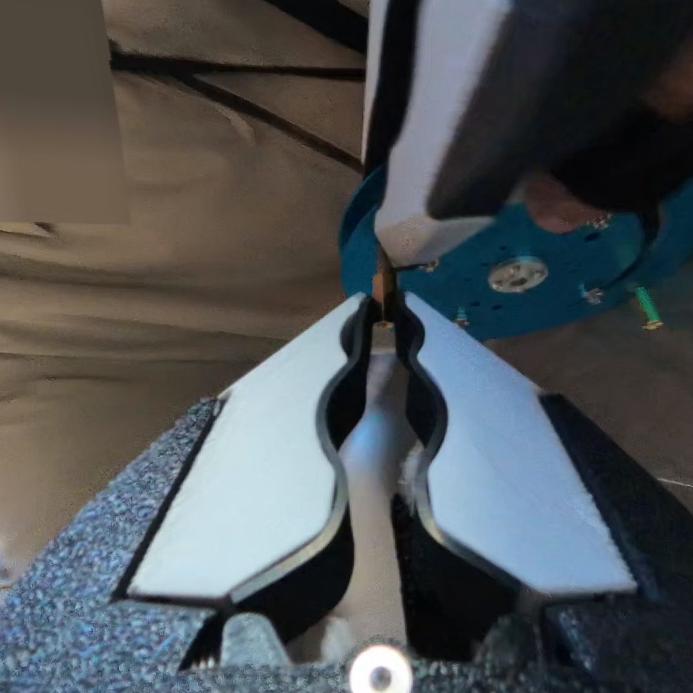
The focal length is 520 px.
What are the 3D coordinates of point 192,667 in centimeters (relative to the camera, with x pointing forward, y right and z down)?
(5.8, -1.7, 3.5)

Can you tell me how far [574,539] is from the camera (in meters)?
0.067

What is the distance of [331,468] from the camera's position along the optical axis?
81mm

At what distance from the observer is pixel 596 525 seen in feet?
0.226

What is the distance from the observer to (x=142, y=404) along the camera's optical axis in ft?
1.171

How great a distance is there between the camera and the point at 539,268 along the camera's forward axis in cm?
16.5

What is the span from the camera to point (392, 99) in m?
0.123

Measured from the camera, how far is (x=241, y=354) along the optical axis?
15.82 inches

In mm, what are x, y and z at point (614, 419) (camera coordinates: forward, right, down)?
(198, 108, 29)

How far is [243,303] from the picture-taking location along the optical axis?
0.368 metres

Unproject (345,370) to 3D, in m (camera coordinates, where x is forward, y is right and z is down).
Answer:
(0.102, 0.000, 0.005)

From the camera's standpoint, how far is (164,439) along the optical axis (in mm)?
89
